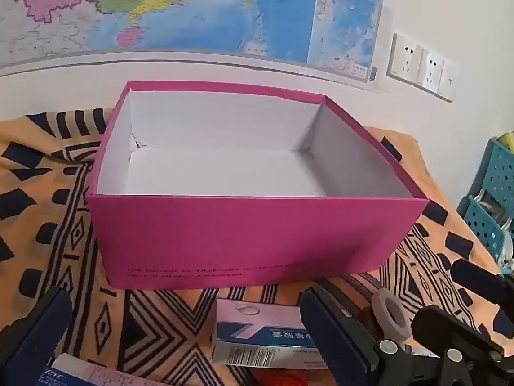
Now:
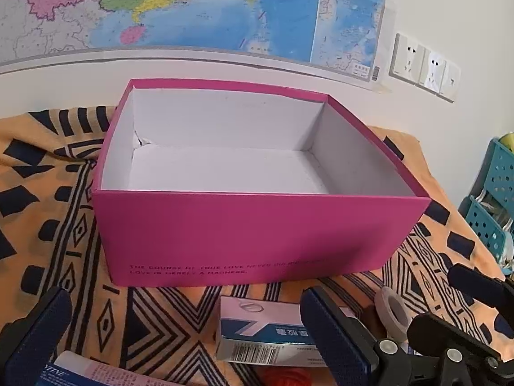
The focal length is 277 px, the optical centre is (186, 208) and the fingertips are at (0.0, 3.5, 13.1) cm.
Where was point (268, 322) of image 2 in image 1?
[264, 324]
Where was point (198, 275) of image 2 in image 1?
[194, 278]
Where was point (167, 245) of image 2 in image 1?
[162, 252]
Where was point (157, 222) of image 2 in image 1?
[154, 225]
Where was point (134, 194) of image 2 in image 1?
[130, 198]
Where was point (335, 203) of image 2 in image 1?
[332, 205]
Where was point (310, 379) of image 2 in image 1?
[306, 381]
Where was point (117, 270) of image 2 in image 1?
[115, 273]
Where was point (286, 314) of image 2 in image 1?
[283, 316]
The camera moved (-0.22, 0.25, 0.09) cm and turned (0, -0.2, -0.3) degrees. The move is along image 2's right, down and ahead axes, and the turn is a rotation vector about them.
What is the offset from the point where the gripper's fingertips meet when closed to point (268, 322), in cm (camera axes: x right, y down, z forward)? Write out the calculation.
Same point in image 1: (264, 324)
Lens distortion: too large to triangulate
Estimated depth ≈ 17.1 cm
Right of the camera ≈ 5.6 cm
Down from the camera ≈ 7.7 cm
Offset = (right, down, depth) − fingertips = (5.6, 7.7, 17.1) − (0.0, 3.5, 13.1) = (5.6, 4.2, 4.0) cm
Would the fingertips close on that exact spot? no
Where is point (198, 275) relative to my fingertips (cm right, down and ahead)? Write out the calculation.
Same point in image 1: (194, 278)
Lens distortion: small
With the camera's turn undone = (194, 278) rotated by (0, 0.2, 0.3) degrees = (195, 278)
Parallax in x = 195 − 198 = -3 px, too small to triangulate
Estimated depth ≈ 22.2 cm
Right of the camera = (x − centre x) × depth / focal length = (198 − 186) × 22.2 / 277 = 1.0 cm
Down from the camera = (y − centre y) × depth / focal length = (275 − 208) × 22.2 / 277 = 5.4 cm
Offset = (right, down, depth) − fingertips = (1.0, 5.4, 22.2) − (0.0, 3.5, 13.1) = (1.0, 1.9, 9.1) cm
Would the fingertips close on that exact spot? no
